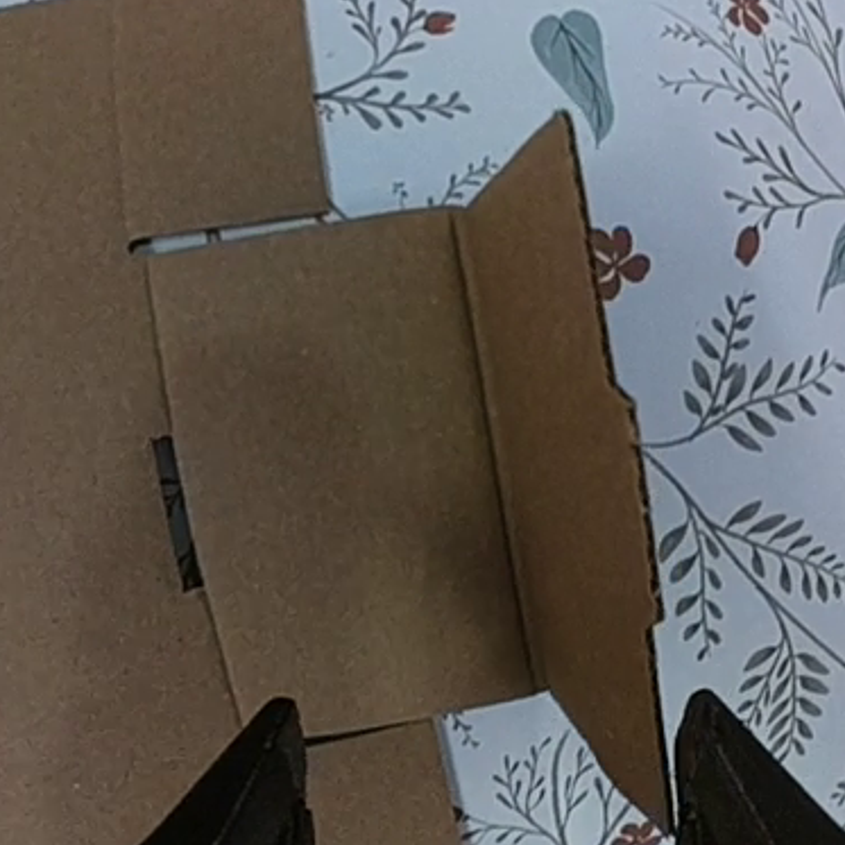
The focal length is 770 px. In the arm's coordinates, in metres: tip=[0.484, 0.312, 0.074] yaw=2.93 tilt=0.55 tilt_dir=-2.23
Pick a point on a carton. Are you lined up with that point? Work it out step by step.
Carton: at (98, 497)
Where the gripper would land: (416, 619)
Error right in the image ≈ -0.063 m
Error up in the image ≈ 0.025 m
Image right, in the arm's axes = (cos(yaw), sin(yaw)) = (cos(2.93), sin(2.93)) = (-0.978, 0.210)
Image up, in the arm's axes = (-sin(yaw), cos(yaw)) = (-0.210, -0.978)
Move = error right × image right + error up × image up = -0.063 × (-0.978, 0.210) + 0.025 × (-0.210, -0.978) = (0.056, -0.038) m
Target = tip + move = (0.484, 0.312) + (0.056, -0.038) = (0.540, 0.274) m
Length of the move = √(0.056² + (-0.038)²) = 0.068 m
Lined up (within 0.02 m)? 0.068 ≥ 0.02, so no
